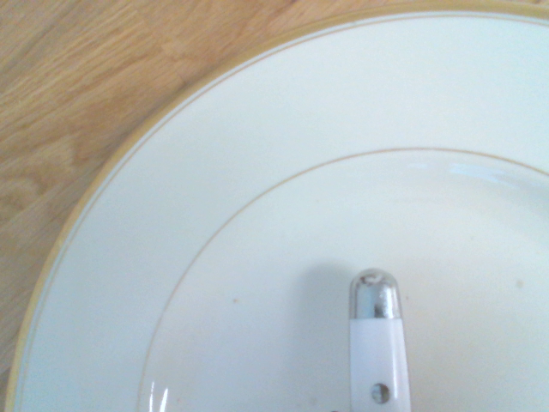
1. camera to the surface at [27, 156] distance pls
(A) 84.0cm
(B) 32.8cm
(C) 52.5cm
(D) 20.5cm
(D)
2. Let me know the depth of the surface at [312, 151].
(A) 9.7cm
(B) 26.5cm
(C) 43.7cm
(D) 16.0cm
(D)
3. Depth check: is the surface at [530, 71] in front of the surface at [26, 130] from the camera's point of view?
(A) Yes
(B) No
(A)
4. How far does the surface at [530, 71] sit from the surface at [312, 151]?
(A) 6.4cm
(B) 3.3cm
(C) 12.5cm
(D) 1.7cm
(A)
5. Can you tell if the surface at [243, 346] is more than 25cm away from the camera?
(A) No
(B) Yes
(A)
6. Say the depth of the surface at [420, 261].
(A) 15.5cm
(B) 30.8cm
(A)
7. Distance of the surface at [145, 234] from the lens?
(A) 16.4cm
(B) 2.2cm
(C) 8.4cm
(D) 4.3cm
(A)
